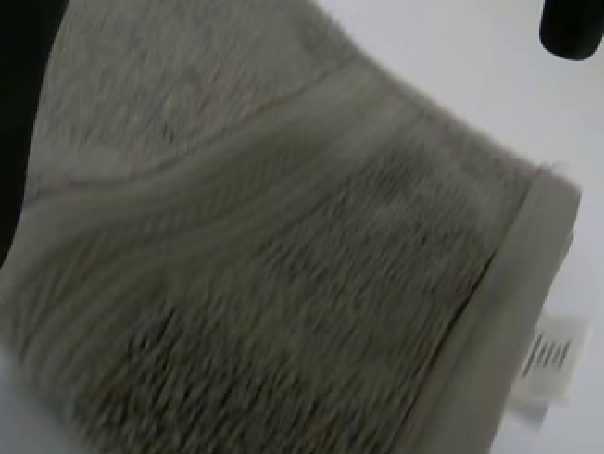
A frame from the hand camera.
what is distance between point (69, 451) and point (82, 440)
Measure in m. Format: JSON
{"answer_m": 0.003}

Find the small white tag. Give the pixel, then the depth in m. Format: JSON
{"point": [553, 358], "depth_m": 0.241}

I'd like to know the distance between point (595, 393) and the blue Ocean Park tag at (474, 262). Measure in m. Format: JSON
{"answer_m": null}

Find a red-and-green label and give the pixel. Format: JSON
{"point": null}

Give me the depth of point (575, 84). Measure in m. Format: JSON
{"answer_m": 0.417}

